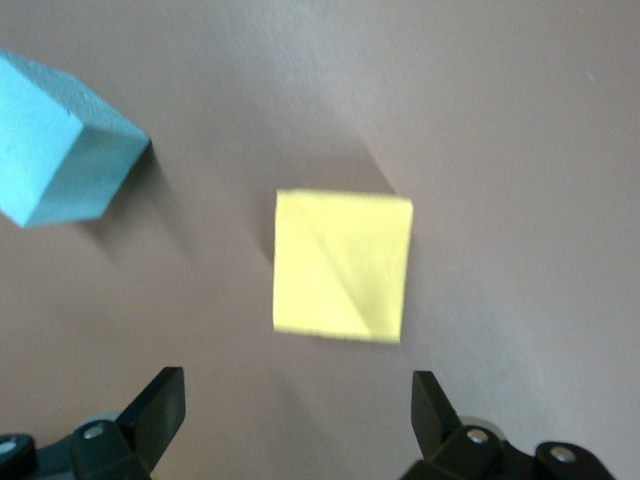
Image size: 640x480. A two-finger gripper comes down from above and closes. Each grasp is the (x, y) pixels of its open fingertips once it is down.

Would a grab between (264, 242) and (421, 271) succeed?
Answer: Yes

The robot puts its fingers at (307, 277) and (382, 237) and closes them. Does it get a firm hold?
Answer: No

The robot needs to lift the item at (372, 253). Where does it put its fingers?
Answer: [[265, 248], [420, 262]]

